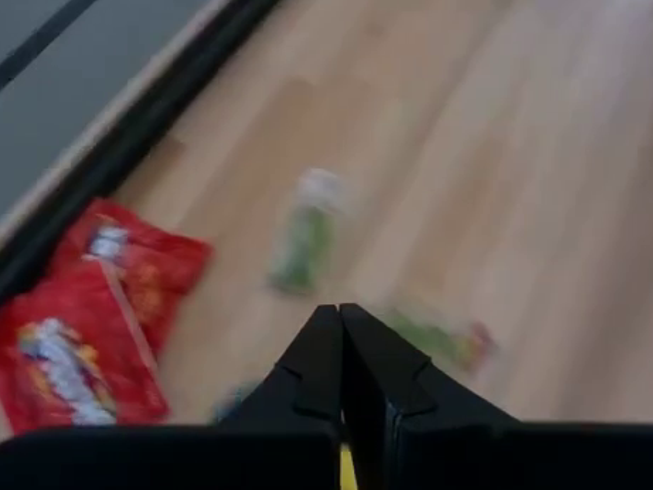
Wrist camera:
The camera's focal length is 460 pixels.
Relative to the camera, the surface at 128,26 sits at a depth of 1361 mm.
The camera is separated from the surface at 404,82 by 294 mm.
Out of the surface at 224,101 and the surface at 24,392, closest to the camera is the surface at 24,392.
